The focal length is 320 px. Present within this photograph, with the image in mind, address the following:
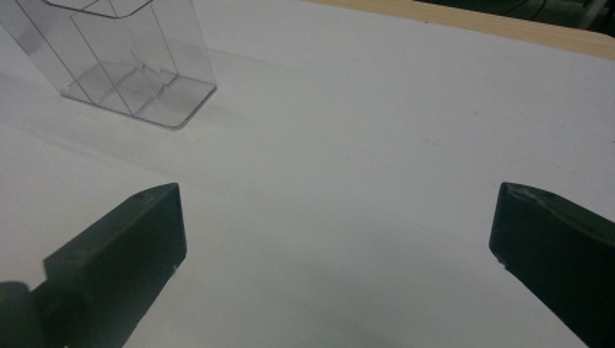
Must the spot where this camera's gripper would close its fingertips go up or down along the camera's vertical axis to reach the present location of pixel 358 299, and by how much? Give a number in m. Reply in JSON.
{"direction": "down", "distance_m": 0.059}

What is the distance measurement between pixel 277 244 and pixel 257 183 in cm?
4.6

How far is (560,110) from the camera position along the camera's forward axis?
244 millimetres

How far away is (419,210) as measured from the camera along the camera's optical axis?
193 mm

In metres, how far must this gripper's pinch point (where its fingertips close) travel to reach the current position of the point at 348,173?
0.10

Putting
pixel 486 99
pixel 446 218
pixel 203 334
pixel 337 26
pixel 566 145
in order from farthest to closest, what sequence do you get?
pixel 337 26 → pixel 486 99 → pixel 566 145 → pixel 446 218 → pixel 203 334

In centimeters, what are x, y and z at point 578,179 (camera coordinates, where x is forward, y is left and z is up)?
(20.6, -17.8, -0.4)

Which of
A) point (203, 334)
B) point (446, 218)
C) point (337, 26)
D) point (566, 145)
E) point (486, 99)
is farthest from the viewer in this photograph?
point (337, 26)

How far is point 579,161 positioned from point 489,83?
9.1 cm

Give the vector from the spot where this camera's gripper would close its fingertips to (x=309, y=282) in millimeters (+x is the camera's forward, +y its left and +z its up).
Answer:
(56, 7, -52)

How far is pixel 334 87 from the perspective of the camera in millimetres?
266

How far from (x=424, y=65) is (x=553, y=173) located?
134 millimetres

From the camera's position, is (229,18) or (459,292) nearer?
(459,292)

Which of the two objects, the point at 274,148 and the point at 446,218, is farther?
the point at 274,148

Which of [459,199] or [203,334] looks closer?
[203,334]

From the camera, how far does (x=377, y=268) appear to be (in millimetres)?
172

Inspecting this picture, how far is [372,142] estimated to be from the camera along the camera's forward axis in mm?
228

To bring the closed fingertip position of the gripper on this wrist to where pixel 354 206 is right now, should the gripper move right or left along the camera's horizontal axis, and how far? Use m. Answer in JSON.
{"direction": "right", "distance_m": 0.021}

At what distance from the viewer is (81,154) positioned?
0.23m

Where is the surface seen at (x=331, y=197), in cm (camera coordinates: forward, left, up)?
(20.0, -1.6, -1.6)

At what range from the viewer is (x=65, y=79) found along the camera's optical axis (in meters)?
0.24

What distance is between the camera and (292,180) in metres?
0.21

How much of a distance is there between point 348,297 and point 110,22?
0.641 ft

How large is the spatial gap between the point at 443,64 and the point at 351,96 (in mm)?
96

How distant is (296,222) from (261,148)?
0.07m

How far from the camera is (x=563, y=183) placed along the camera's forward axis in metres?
0.20

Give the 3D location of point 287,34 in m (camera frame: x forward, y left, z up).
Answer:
(0.319, 0.019, 0.141)
